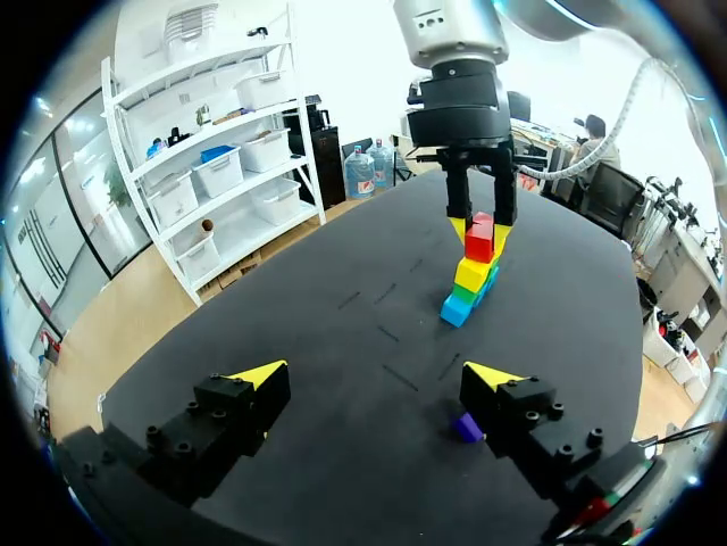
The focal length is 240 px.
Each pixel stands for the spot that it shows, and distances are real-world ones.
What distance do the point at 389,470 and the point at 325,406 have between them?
98mm

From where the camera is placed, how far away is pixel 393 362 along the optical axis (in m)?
0.267

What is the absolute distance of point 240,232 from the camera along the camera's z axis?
1527 mm

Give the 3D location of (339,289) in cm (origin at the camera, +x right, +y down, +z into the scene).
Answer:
(-5.2, 1.7, 35.2)

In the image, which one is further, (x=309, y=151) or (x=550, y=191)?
(x=550, y=191)

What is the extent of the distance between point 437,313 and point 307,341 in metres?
0.176

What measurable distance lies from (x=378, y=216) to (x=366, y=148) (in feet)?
6.745

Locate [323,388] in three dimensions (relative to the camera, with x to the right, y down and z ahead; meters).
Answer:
(-0.058, 0.125, 0.246)

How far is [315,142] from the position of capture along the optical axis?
60.55 inches

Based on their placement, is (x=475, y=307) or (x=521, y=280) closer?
(x=475, y=307)

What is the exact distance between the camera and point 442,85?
146 millimetres

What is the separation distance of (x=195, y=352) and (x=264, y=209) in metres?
1.458

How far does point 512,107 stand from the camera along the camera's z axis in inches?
67.17

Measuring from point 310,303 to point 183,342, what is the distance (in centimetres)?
23.1

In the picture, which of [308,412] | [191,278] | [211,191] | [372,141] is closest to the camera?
[308,412]

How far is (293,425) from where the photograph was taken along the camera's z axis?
214mm

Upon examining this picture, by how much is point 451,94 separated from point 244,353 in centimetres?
37.0

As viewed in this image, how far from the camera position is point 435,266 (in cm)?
37.6

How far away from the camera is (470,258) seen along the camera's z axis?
248mm

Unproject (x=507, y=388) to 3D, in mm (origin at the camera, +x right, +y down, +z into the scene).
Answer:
(43, 36, 63)

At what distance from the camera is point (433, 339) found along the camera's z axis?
28.4cm

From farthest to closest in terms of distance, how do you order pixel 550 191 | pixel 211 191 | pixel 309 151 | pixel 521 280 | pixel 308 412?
pixel 550 191, pixel 309 151, pixel 211 191, pixel 521 280, pixel 308 412
